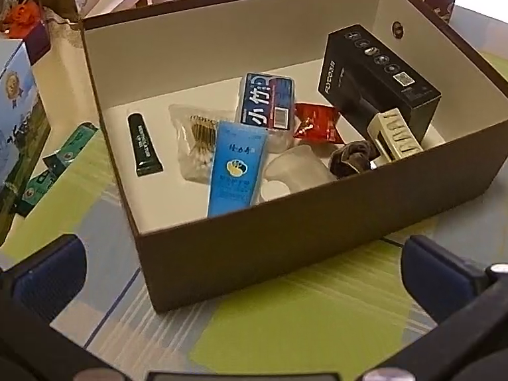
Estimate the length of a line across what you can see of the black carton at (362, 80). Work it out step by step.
Physical span ≈ 13.4 cm
Opposite edges: (325, 50), (424, 132)
Span in pixels = sqrt((424 - 325)^2 + (132 - 50)^2) = 129 px
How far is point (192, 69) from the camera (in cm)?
53.1
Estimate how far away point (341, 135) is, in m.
0.509
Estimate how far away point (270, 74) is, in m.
0.574
